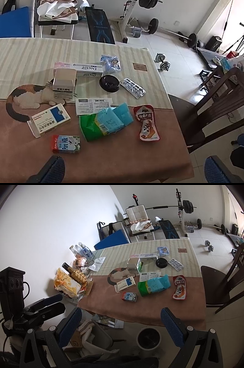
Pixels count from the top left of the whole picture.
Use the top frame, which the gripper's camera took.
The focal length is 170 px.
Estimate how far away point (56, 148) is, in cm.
44.6
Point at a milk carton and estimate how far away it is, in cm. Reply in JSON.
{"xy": [66, 144], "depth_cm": 46.4}
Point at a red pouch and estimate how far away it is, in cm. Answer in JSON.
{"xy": [148, 126], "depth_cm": 63.3}
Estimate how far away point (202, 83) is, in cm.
235.8
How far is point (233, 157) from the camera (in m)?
0.120
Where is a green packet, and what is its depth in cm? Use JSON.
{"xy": [91, 128], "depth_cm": 50.6}
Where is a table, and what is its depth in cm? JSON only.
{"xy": [105, 163], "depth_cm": 50.5}
